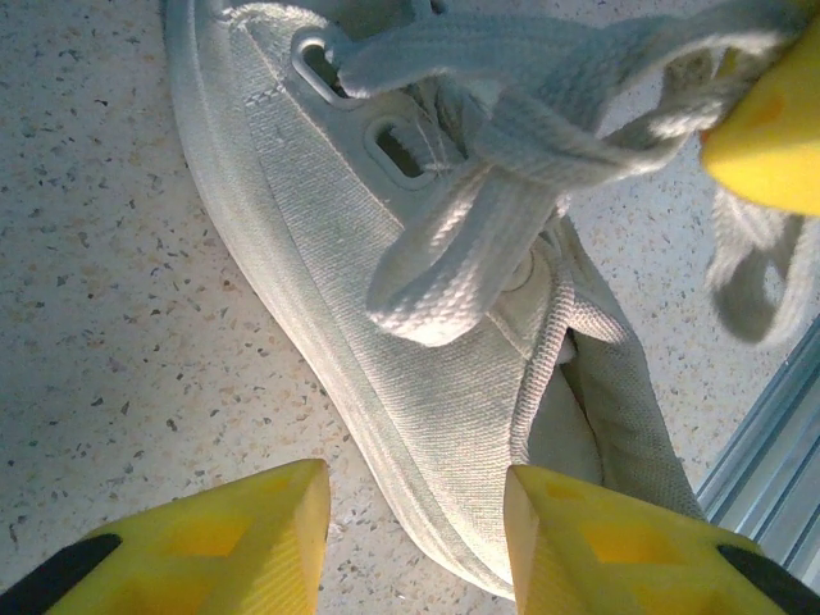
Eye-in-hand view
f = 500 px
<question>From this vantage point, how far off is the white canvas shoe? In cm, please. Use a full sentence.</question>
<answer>In camera coordinates, the white canvas shoe has a depth of 12.3 centimeters.</answer>
